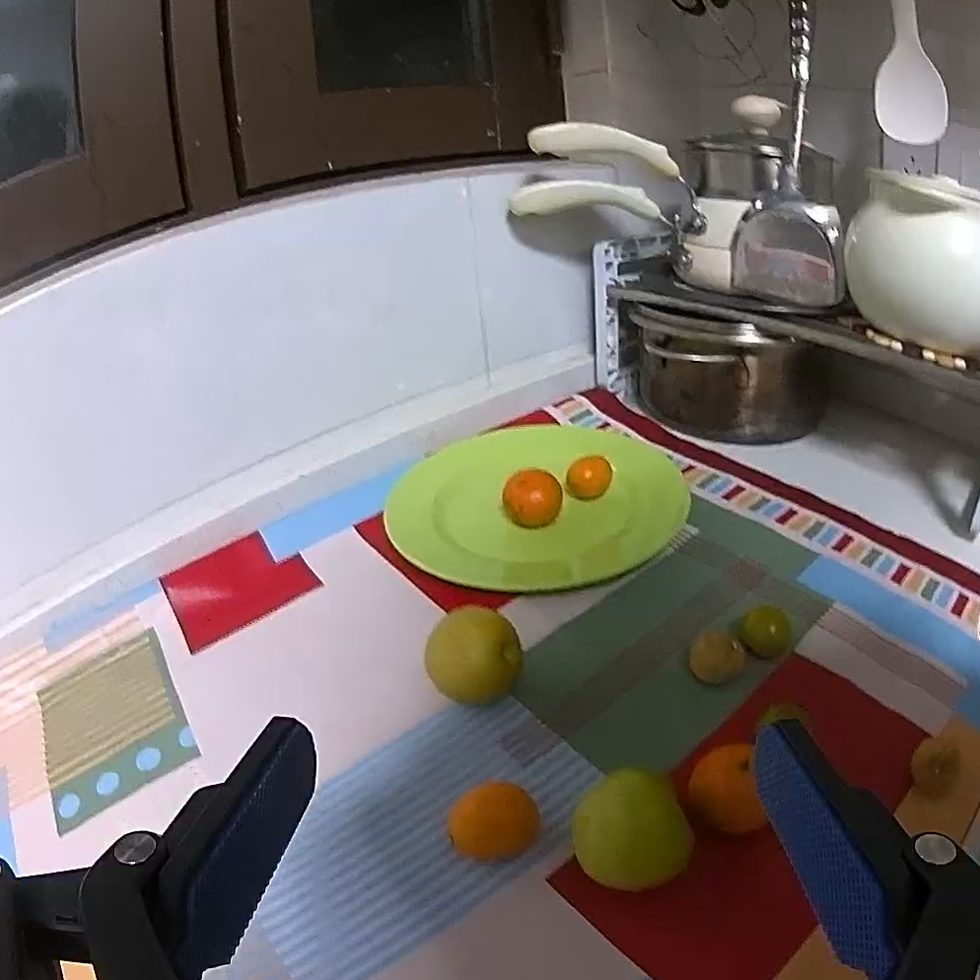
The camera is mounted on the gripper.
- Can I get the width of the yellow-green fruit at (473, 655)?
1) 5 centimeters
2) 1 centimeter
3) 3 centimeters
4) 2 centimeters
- 1
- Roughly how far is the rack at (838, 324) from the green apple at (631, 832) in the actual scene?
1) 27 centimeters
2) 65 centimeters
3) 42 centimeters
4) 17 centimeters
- 3
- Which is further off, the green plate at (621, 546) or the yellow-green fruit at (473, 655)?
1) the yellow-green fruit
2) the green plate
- 2
